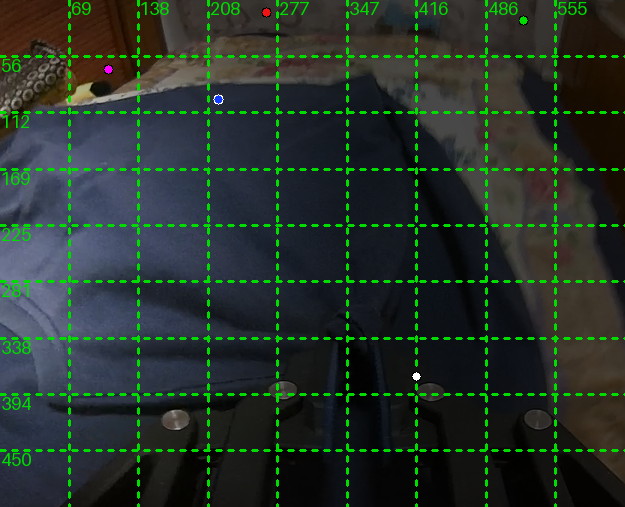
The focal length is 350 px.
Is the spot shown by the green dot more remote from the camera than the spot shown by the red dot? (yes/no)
No
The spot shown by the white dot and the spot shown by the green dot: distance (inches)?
82.1 inches
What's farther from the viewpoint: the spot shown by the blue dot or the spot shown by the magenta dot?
The spot shown by the magenta dot
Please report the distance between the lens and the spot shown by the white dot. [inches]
3.3 inches
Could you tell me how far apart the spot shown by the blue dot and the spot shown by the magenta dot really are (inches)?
47.9 inches
